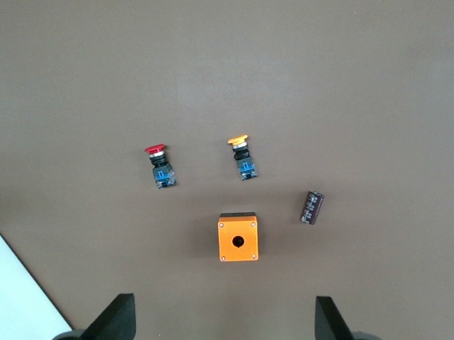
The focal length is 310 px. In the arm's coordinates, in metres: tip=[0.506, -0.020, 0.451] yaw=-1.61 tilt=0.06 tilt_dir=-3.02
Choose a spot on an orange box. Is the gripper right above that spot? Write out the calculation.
Orange box: at (238, 242)
Spot straight below the gripper: (238, 183)
Gap right in the picture ≈ 0.000 m
Gap up in the picture ≈ -0.106 m
Picture right, in the arm's axes = (cos(yaw), sin(yaw)) = (cos(-1.61), sin(-1.61)) = (-0.039, -0.999)
Picture up, in the arm's axes = (-sin(yaw), cos(yaw)) = (0.999, -0.039)
Move = gap right × picture right + gap up × picture up = 0.000 × (-0.039, -0.999) + (-0.106) × (0.999, -0.039) = (-0.106, 0.004) m
Goal = tip + move = (0.506, -0.020) + (-0.106, 0.004) = (0.400, -0.016) m
Length of the move = √((-0.106)² + 0.004²) = 0.106 m
Lined up (within 0.02 m)? 0.106 ≥ 0.02, so no
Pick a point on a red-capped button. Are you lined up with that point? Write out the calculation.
Red-capped button: at (157, 148)
Spot straight below the gripper: (238, 183)
Gap right in the picture ≈ -0.148 m
Gap up in the picture ≈ 0.070 m
Picture right, in the arm's axes = (cos(yaw), sin(yaw)) = (cos(-1.61), sin(-1.61)) = (-0.039, -0.999)
Picture up, in the arm's axes = (-sin(yaw), cos(yaw)) = (0.999, -0.039)
Move = gap right × picture right + gap up × picture up = -0.148 × (-0.039, -0.999) + 0.070 × (0.999, -0.039) = (0.076, 0.145) m
Goal = tip + move = (0.506, -0.020) + (0.076, 0.145) = (0.582, 0.125) m
Length of the move = √(0.076² + 0.145²) = 0.164 m
Lined up (within 0.02 m)? 0.164 ≥ 0.02, so no
